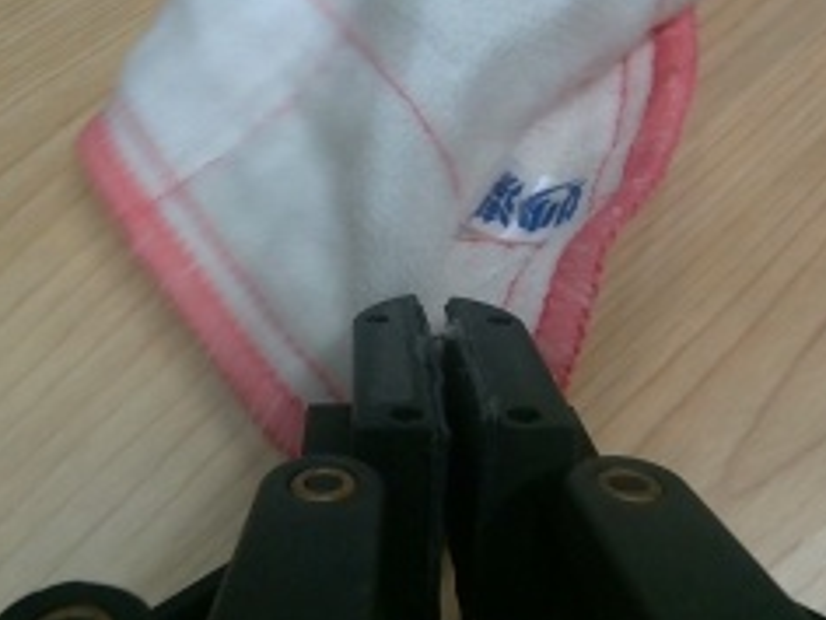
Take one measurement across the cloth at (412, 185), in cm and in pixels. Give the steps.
True size ~ 8.9 cm
Edges: (99, 185), (652, 185)
Size in the image = 652 - 99 = 553 px
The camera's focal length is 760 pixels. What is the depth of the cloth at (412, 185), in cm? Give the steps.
Depth = focal length * true size / size in the image = 760 * 8.9 / 553 = 12.2 cm
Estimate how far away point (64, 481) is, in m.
0.11
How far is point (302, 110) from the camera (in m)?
0.12
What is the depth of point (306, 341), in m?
0.10
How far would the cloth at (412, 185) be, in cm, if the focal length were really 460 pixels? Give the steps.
Depth = focal length * true size / size in the image = 460 * 8.9 / 553 = 7.4 cm
